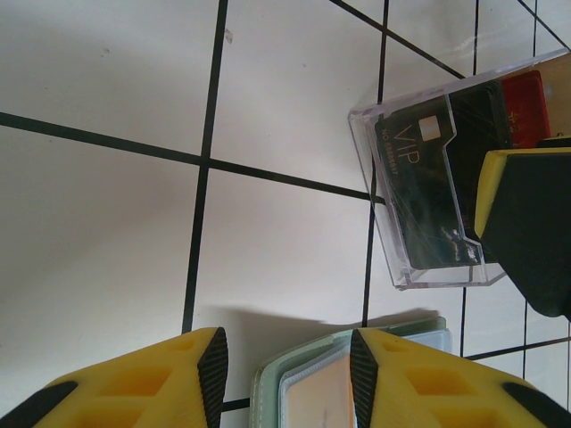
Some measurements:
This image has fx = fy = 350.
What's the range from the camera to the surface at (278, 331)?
About 16.2 centimeters
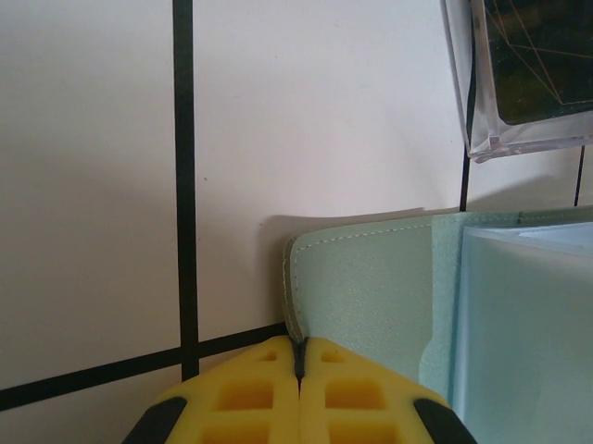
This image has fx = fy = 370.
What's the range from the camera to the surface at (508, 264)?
About 11.5 centimeters
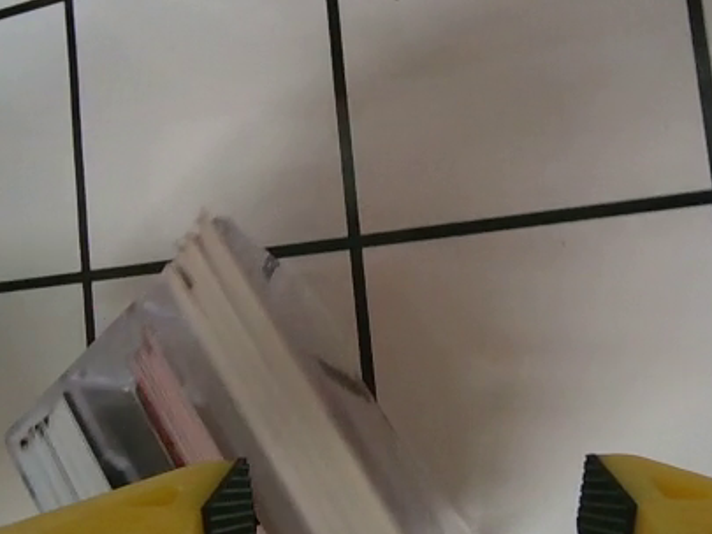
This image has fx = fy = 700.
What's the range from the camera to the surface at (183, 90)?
About 22.8 centimeters
